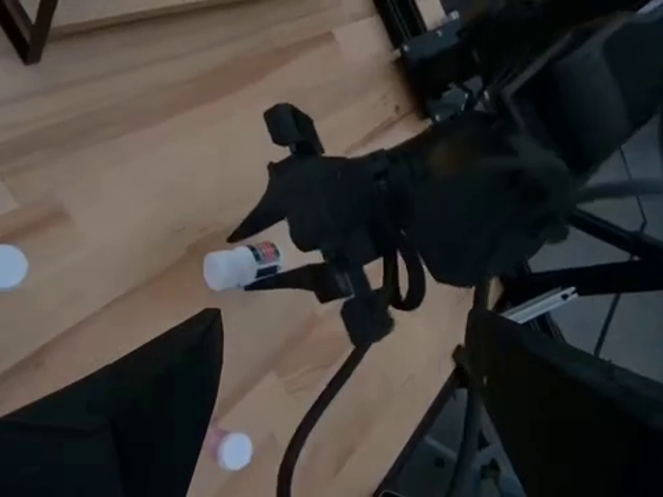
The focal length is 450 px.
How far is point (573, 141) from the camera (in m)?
0.223
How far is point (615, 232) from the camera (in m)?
0.591
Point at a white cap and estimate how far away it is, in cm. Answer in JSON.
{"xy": [0, 264], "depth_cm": 25.4}
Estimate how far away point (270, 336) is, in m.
0.439
